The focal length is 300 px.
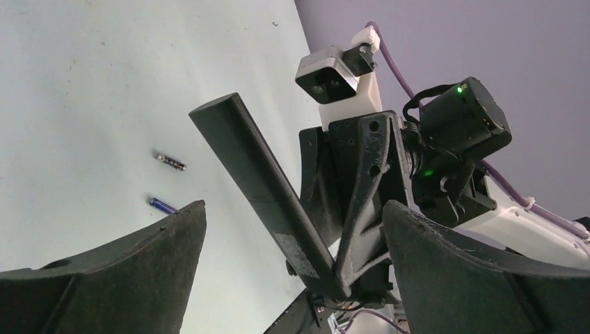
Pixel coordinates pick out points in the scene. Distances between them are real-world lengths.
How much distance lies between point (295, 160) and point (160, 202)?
335 millimetres

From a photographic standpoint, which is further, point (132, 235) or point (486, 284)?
point (132, 235)

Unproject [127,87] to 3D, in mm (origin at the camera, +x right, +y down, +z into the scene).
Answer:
(-216, -102, 378)

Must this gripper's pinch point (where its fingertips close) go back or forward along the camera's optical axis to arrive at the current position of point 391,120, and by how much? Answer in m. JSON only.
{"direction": "forward", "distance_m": 0.069}

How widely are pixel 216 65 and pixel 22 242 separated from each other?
369mm

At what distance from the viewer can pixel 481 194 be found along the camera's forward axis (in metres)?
0.327

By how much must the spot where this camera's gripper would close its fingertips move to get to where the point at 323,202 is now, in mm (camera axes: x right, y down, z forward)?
(23, 10, 101)

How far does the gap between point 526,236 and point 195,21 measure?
0.566 metres

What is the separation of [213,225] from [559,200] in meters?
0.755

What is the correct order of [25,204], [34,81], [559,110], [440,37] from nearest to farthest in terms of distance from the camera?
1. [25,204]
2. [34,81]
3. [559,110]
4. [440,37]

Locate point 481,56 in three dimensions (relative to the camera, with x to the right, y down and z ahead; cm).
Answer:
(43.1, -25.9, 69.2)

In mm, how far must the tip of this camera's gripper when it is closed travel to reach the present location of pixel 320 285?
79

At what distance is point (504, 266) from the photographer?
0.067m

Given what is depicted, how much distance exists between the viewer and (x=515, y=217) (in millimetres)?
329

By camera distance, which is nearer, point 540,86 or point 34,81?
point 34,81

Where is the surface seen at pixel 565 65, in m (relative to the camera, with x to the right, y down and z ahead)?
(0.565, -0.214, 0.623)

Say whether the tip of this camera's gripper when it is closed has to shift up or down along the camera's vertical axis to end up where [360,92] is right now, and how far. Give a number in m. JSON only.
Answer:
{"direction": "up", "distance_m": 0.080}

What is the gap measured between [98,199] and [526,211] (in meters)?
0.484

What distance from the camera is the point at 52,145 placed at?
29.8cm

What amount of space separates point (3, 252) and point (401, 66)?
819 millimetres

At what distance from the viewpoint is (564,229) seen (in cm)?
36.2

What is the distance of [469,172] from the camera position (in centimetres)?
29.2

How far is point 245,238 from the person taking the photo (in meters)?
0.485

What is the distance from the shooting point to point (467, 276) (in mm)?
75

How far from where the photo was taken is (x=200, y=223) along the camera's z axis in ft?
0.465

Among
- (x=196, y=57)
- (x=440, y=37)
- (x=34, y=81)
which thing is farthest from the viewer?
(x=440, y=37)

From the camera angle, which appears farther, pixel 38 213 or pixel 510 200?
pixel 510 200
